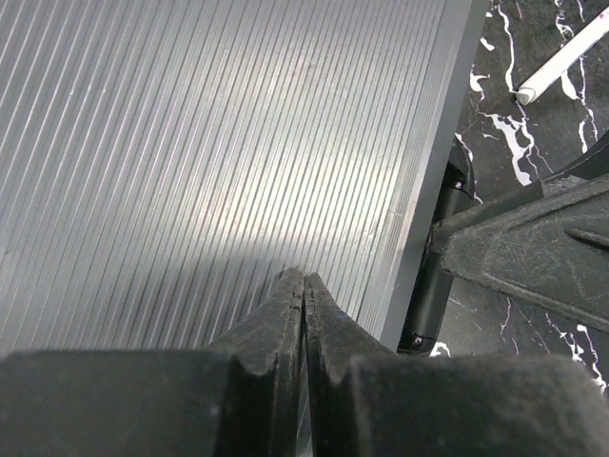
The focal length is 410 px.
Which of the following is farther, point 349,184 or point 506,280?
point 349,184

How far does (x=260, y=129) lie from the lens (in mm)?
151

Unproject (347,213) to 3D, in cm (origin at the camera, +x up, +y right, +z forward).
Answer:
(0.5, 1.6, 15.3)

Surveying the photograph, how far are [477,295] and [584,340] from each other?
8.4 cm

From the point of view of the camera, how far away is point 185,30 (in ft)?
0.489

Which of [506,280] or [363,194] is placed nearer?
[506,280]

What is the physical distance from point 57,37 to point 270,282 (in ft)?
0.372

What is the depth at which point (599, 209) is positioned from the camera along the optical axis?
0.361 ft

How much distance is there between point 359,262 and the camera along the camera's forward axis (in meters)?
0.152

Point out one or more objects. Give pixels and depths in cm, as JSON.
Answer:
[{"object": "closed black case", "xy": [151, 162], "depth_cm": 14.5}]

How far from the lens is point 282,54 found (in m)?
0.154

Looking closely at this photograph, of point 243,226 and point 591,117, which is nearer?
point 243,226

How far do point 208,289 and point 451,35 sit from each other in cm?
13.7

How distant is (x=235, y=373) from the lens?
0.123 feet

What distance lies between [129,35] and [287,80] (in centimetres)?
5.8

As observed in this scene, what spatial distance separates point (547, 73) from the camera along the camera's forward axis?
10.74 inches

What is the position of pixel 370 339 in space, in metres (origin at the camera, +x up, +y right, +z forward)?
(-0.023, 0.014, 0.086)

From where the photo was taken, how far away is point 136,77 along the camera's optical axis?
14.6cm
